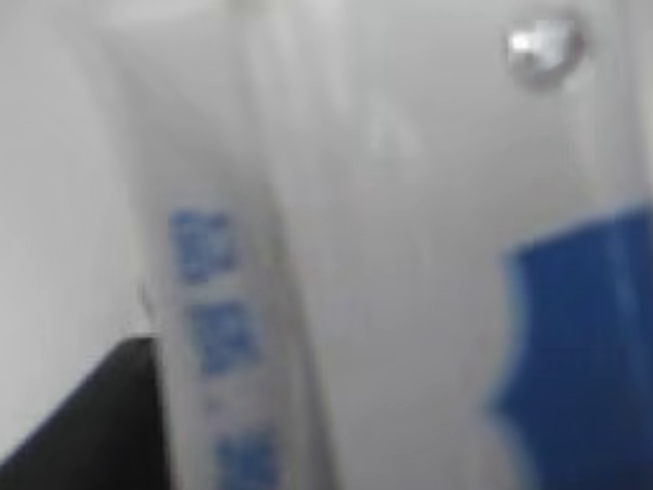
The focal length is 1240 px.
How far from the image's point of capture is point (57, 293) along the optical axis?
14.7 centimetres

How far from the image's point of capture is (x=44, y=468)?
0.313ft

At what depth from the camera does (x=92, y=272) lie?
0.148 m

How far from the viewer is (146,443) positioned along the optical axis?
10.5 centimetres

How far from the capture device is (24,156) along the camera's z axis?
149 millimetres

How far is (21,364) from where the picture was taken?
145mm

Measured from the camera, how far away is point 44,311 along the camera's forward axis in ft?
0.479

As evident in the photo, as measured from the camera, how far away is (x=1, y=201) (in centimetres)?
14.8

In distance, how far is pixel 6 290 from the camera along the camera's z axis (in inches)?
5.74
